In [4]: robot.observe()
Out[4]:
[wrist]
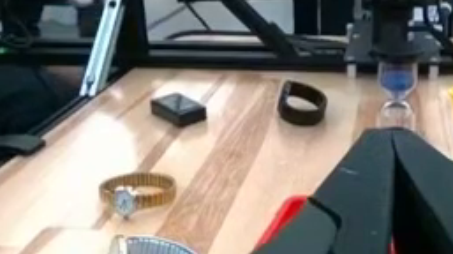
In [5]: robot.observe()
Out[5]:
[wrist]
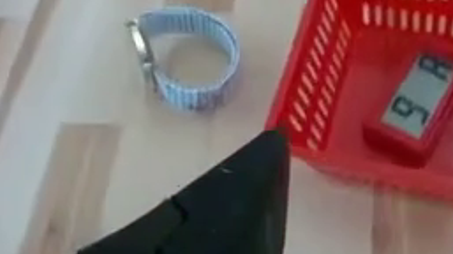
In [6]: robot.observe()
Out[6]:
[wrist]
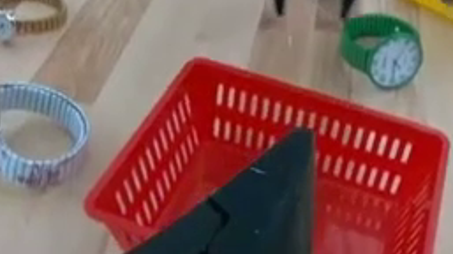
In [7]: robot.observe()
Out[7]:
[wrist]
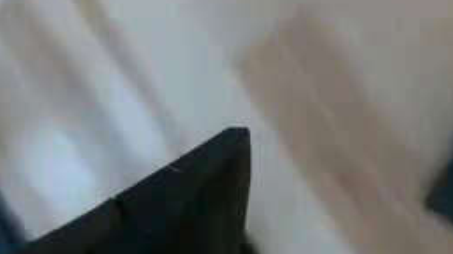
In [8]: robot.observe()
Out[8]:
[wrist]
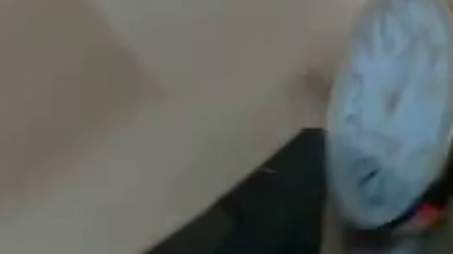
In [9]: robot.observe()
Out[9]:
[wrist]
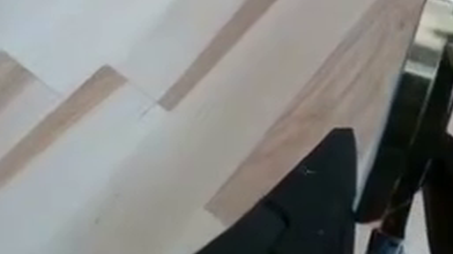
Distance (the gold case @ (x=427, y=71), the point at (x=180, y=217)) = 21 centimetres.
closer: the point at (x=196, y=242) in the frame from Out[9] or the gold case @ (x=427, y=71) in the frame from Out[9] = The gold case @ (x=427, y=71) in the frame from Out[9].
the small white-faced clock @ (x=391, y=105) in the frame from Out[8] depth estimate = 9 centimetres.
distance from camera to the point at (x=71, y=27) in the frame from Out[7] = 24 centimetres.
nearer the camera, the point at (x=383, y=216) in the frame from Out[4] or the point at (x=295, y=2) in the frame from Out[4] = The point at (x=383, y=216) in the frame from Out[4].
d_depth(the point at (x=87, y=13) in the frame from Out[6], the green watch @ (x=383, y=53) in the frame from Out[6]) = 6 centimetres.
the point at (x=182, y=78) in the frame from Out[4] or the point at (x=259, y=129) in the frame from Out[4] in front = The point at (x=259, y=129) in the frame from Out[4].
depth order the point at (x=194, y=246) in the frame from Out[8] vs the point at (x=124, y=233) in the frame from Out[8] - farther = The point at (x=124, y=233) in the frame from Out[8].
